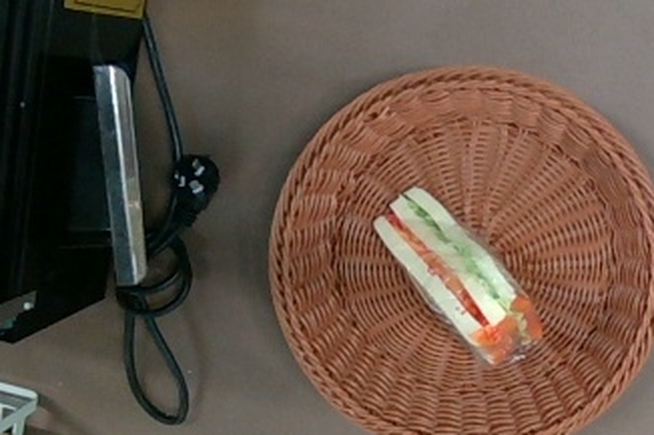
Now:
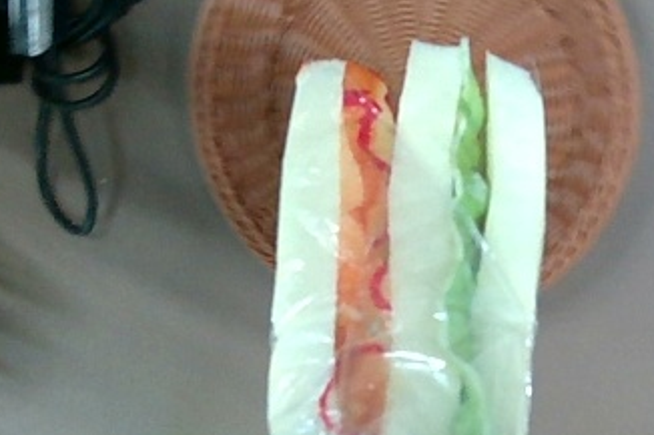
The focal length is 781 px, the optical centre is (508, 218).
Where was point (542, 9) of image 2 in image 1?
[566, 161]
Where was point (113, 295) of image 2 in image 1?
out of view
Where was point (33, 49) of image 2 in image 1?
[134, 279]
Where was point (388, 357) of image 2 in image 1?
out of view
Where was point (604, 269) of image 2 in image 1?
out of view
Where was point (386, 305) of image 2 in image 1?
out of view
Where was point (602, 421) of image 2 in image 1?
out of view
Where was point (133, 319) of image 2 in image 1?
out of view
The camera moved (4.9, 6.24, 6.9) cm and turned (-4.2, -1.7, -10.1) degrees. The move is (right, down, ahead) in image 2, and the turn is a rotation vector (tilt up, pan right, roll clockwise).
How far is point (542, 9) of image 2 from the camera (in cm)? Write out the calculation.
Match in image 1: (566, 161)
Lens distortion: small
Without the rotation = (566, 161) rotated by (4.2, 1.7, 10.1) degrees = (604, 116)
Shift in y = 116 − 9 = 107 px
Pixels from centre = 116 − 218 = -102 px
Depth = (focal length × move down − pixels from centre × move ahead) / shift = (781 × 6.24 − (-102) × 6.9) / 107 = (4873.44 − (-703.8)) / 107 = 5577.24 / 107 = 52.1 cm
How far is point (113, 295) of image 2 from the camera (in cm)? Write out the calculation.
Match in image 1: out of view, so can't triangulate
Estimated depth ≈ 62.1 cm
